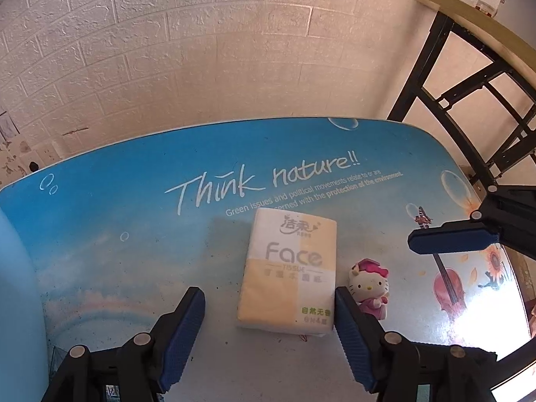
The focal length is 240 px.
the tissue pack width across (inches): 1.8
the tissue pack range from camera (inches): 4.5
